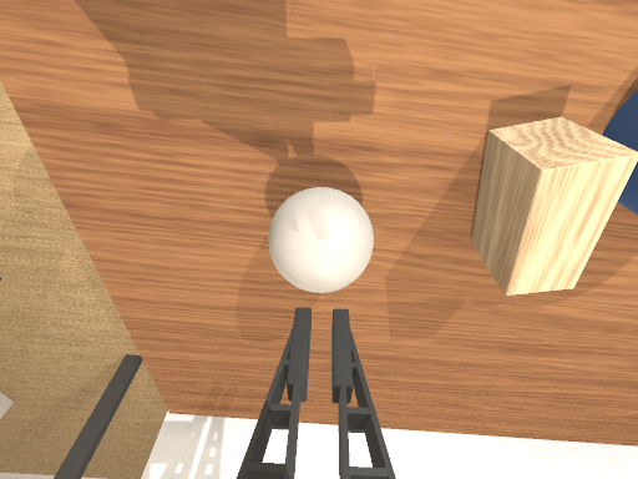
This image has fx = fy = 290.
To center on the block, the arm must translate right.
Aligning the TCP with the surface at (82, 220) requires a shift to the left.
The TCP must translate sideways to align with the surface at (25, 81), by 0.17 m left.
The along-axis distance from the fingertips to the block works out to 0.05 m.
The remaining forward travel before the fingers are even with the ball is 0.05 m.
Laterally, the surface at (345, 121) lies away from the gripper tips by 0.01 m right.
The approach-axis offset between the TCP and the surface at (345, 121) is 0.10 m.
